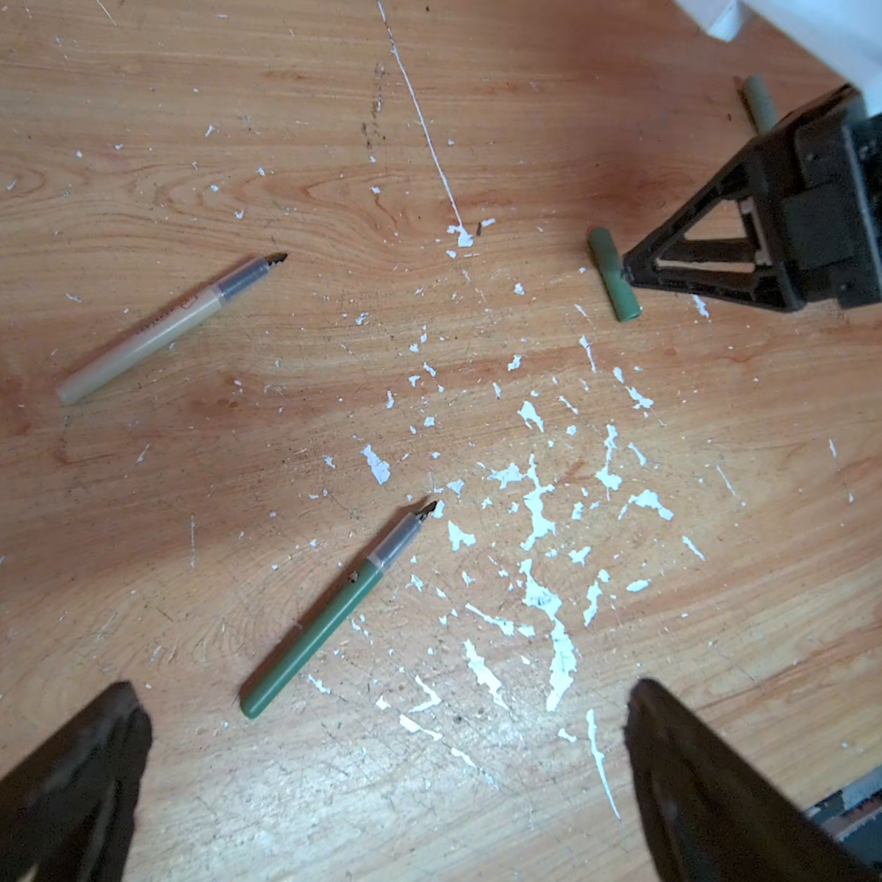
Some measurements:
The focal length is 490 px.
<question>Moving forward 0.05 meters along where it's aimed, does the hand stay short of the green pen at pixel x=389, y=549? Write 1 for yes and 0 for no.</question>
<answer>1</answer>
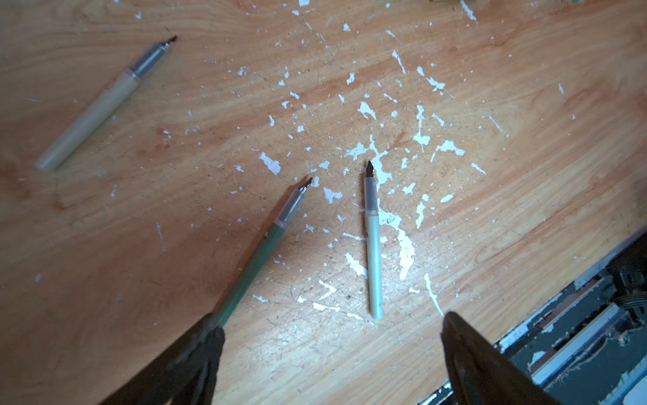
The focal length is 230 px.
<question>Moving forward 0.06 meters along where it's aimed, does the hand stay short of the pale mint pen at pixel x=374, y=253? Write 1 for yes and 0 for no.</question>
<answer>1</answer>
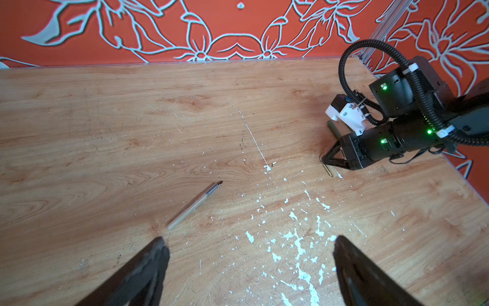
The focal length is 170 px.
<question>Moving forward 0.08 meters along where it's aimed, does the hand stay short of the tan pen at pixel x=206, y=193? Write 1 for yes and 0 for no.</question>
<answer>1</answer>
